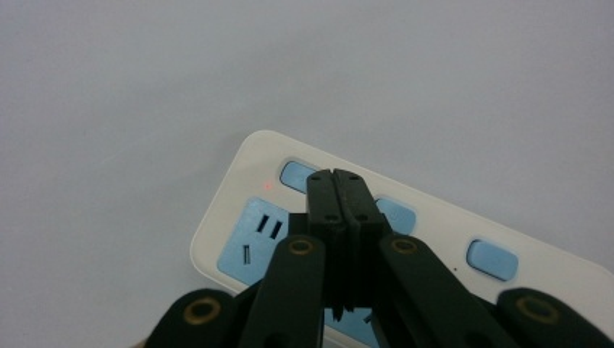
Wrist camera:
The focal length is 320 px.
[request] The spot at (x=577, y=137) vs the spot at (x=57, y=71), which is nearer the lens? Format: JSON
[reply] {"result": "spot at (x=577, y=137)"}
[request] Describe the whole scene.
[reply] A white power strip with blue switches and sockets lies at an angle on a plain, light grey surface. A black gripper reaches in from the bottom of the view, its fingers closed together and blocking part of the strip. A small reddish light glows near one end of the strip, and the rest of the surface is empty.
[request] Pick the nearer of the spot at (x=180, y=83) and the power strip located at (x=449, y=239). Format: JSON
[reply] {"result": "power strip located at (x=449, y=239)"}
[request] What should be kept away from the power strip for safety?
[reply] Water and metal objects.
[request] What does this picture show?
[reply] A black robotic gripper with closed fingers is held over a white power strip with blue sockets and switches on a pale surface.
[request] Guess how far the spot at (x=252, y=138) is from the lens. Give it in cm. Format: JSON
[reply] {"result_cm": 14.6}
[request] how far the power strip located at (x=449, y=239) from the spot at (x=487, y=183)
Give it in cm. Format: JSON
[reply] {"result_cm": 5.5}
